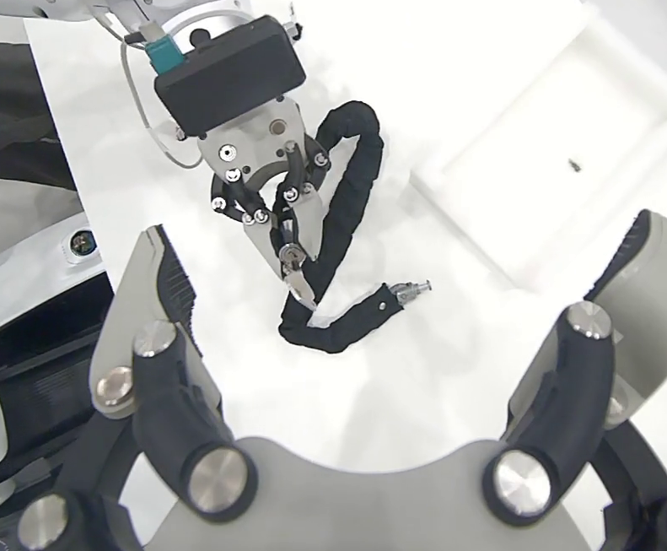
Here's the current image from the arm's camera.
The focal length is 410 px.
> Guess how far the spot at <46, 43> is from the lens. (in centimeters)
47.1 centimeters
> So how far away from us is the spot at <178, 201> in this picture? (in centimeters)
44.5 centimeters
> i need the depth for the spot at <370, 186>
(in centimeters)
40.2 centimeters
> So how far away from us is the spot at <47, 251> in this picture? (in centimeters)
76.7 centimeters
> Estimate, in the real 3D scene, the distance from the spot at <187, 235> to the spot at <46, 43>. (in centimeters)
30.6 centimeters
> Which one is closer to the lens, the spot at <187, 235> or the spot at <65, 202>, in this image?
The spot at <187, 235>
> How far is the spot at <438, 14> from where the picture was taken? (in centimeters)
40.0 centimeters
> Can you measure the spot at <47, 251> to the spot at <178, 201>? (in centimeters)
47.3 centimeters
